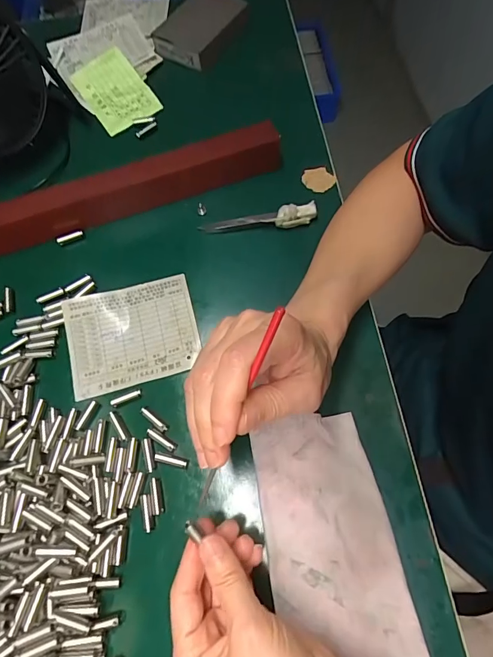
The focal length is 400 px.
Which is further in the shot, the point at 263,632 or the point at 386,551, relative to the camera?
the point at 386,551

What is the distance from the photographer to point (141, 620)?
0.867 feet

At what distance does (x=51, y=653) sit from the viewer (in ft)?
0.800

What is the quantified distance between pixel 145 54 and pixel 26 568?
1.669ft

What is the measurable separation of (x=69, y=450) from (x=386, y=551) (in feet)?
0.773

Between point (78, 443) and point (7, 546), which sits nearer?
point (7, 546)

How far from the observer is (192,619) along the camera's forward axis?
21.8 cm

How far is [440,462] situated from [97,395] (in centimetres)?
31.2

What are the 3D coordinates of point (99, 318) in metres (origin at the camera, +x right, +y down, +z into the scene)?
(-0.128, -0.009, 0.342)

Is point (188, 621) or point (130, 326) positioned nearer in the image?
point (188, 621)

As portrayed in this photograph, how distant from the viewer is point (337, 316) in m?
0.271

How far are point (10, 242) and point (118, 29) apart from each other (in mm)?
305

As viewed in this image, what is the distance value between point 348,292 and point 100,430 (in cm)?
21.4

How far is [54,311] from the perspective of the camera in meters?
0.344

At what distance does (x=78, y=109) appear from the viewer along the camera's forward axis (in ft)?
1.370

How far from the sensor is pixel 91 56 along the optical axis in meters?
0.455

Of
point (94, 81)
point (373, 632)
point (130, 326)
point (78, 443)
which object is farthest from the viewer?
point (94, 81)

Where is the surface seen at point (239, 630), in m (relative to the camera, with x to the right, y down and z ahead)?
(-0.003, 0.152, 0.199)

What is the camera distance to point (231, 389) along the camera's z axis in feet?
0.583

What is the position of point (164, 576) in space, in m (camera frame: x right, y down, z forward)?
(-0.057, 0.172, 0.274)

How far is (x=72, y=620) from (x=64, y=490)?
7.9 centimetres

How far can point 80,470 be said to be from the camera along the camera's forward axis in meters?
0.290

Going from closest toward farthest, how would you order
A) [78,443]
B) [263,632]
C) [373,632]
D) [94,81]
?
[263,632] → [373,632] → [78,443] → [94,81]
